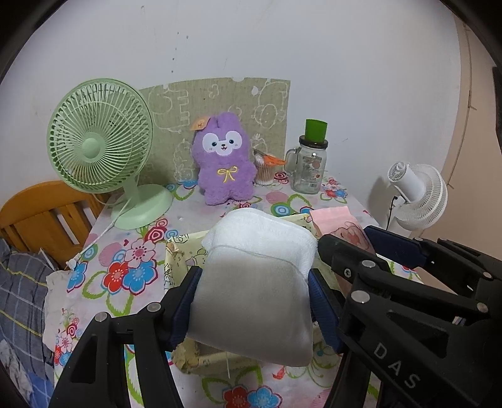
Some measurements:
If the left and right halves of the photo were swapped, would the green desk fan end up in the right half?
Yes.
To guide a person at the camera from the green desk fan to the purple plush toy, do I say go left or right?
Right.
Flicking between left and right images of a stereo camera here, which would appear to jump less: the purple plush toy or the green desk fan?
The purple plush toy.
